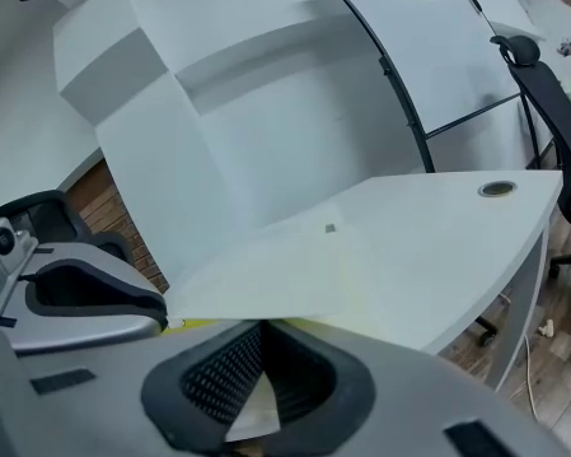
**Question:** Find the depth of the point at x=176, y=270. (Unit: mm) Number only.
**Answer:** 678

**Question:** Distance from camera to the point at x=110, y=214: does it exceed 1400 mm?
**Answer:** no

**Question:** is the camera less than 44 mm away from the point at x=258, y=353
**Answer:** no

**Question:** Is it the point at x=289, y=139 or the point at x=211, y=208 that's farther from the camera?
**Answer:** point at x=289, y=139

